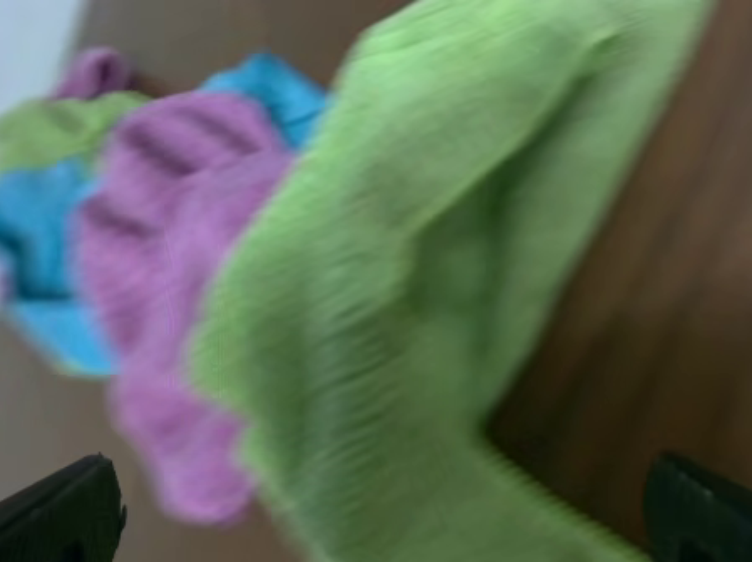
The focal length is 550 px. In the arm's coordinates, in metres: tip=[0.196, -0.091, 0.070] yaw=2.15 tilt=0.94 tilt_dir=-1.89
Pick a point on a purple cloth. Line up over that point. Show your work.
Purple cloth: pixel (101, 74)
Where the gripper would land: (557, 475)
Gap right in the picture ≈ -0.303 m
Gap up in the picture ≈ 0.262 m
Picture right, in the arm's axes = (cos(yaw), sin(yaw)) = (cos(2.15), sin(2.15)) = (-0.547, 0.837)
Picture up, in the arm's axes = (-sin(yaw), cos(yaw)) = (-0.837, -0.547)
Move = gap right × picture right + gap up × picture up = -0.303 × (-0.547, 0.837) + 0.262 × (-0.837, -0.547) = (-0.054, -0.397) m
Target = tip + move = (0.196, -0.091) + (-0.054, -0.397) = (0.142, -0.488) m
Length of the move = √((-0.054)² + (-0.397)²) = 0.401 m
Already lined up (within 0.02 m)? 0.401 ≥ 0.02, so no
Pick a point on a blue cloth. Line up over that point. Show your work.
Blue cloth: pixel (34, 199)
Where the gripper would land: (557, 475)
Gap right in the picture ≈ -0.277 m
Gap up in the picture ≈ 0.144 m
Picture right, in the arm's axes = (cos(yaw), sin(yaw)) = (cos(2.15), sin(2.15)) = (-0.547, 0.837)
Picture up, in the arm's axes = (-sin(yaw), cos(yaw)) = (-0.837, -0.547)
Move = gap right × picture right + gap up × picture up = -0.277 × (-0.547, 0.837) + 0.144 × (-0.837, -0.547) = (0.031, -0.311) m
Target = tip + move = (0.196, -0.091) + (0.031, -0.311) = (0.227, -0.402) m
Length of the move = √(0.031² + (-0.311)²) = 0.313 m
Already lined up (within 0.02 m)? 0.313 ≥ 0.02, so no
